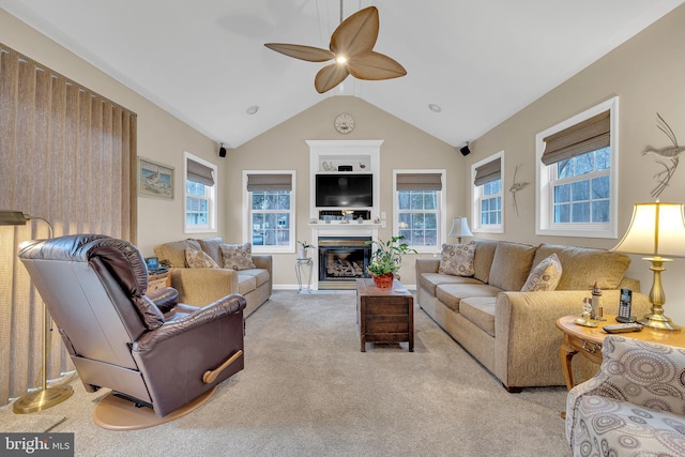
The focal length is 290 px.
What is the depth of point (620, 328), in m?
1.521
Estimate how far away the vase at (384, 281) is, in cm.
282.8
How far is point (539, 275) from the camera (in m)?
2.104
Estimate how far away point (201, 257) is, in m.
3.246
